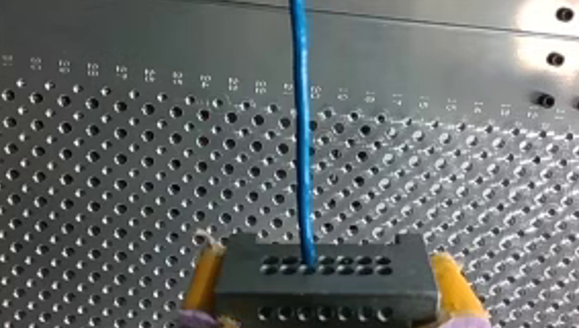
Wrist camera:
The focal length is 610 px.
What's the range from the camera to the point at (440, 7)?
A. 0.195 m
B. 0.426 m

B

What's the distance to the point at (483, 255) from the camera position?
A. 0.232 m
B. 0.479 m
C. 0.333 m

B

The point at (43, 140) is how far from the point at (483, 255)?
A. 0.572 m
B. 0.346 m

B

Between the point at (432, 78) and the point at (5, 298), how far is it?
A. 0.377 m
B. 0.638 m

A

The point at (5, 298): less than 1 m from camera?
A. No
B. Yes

B

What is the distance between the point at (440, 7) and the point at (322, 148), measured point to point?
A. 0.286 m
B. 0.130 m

B

